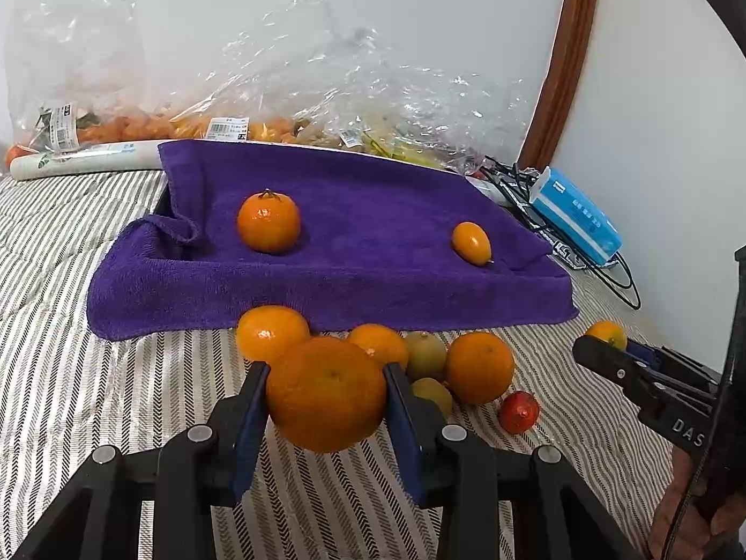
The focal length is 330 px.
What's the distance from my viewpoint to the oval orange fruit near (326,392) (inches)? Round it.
Looks like 4 inches.

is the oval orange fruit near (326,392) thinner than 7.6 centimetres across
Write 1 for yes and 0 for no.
1

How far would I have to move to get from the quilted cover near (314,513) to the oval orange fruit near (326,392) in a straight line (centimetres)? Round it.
It comes to 6 centimetres.

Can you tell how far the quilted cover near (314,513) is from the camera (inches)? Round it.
4 inches from the camera.

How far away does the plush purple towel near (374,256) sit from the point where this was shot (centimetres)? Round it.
The depth is 25 centimetres.

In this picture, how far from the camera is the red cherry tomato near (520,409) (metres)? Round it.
Roughly 0.15 metres from the viewpoint.

